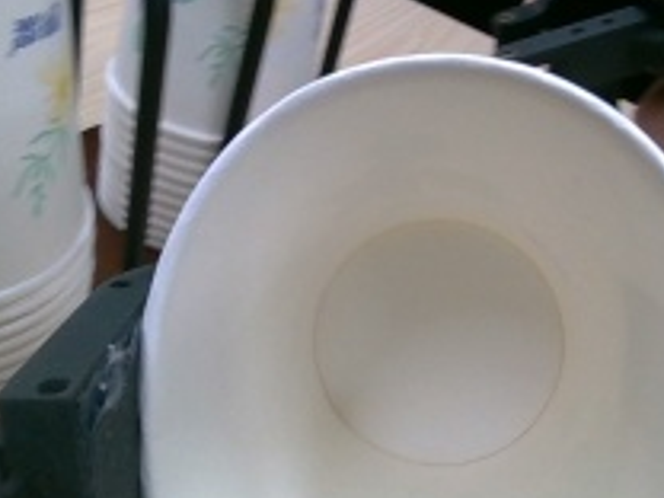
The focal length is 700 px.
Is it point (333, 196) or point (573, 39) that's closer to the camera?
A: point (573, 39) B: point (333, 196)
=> B
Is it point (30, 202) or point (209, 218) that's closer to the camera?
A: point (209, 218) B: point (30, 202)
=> A
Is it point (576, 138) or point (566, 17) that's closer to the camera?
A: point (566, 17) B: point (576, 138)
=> B
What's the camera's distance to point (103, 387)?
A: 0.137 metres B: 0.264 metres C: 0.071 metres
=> C
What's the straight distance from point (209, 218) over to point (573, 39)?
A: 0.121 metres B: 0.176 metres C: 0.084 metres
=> B
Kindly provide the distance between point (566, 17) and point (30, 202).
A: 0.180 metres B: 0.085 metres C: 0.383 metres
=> A
